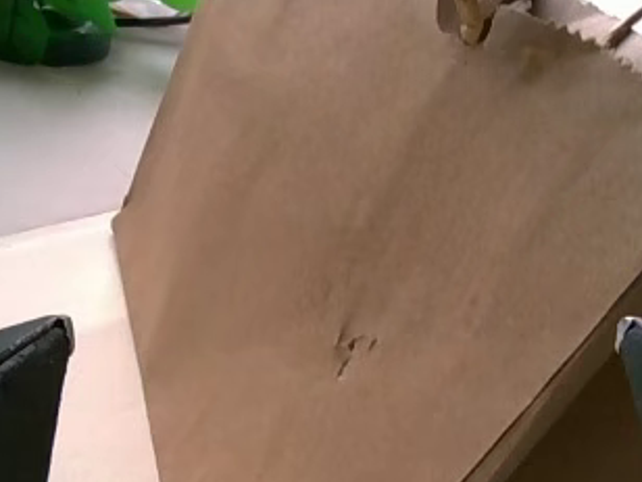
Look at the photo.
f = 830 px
Distance from the spot at pixel [280, 97] to the spot at pixel [342, 243] in m? No need to be exact.
0.05 m.
The spot at pixel [497, 378]: more than 0.1 m from the lens or not?
Yes.
The spot at pixel [232, 472] — depth in m? No need to be exact.
0.19 m.
Find the depth of the spot at pixel [342, 243]. Report lengths in m. No need to be exact.
0.17 m.
distance from camera to the spot at pixel [611, 165] in m? No need to be exact.
0.12 m.
